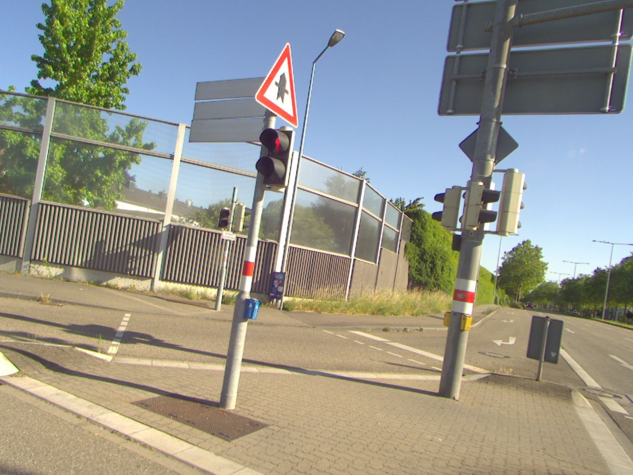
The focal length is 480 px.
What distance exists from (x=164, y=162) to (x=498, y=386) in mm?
11518

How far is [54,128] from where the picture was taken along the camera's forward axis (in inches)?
562

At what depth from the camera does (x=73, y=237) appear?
1422 centimetres

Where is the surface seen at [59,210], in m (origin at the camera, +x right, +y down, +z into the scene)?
(-7.93, -0.80, 14.09)

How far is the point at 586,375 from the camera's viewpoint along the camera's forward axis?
11640 millimetres

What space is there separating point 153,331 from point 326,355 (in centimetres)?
342

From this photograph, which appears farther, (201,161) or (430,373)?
(201,161)

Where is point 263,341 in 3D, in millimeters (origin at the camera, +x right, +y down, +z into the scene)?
(-1115, 2095, 9821)

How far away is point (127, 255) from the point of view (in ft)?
47.7

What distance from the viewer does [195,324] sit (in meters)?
10.8

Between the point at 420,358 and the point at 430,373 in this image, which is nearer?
the point at 430,373

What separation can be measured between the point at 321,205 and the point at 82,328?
1111cm

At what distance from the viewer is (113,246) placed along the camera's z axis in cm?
1444

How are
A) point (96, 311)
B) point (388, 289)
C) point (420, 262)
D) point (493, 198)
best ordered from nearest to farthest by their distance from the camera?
point (493, 198)
point (96, 311)
point (388, 289)
point (420, 262)

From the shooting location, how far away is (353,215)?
64.1 feet

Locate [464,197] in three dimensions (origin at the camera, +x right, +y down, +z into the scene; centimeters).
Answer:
(223, -58, 751)

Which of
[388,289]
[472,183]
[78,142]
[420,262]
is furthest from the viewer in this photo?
[420,262]

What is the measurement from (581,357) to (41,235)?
57.4ft

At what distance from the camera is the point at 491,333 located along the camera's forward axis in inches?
807

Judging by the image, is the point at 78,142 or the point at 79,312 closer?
the point at 79,312

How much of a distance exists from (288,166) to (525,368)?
9.23 m

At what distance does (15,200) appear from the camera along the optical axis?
1397 cm

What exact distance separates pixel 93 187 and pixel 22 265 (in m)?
4.47
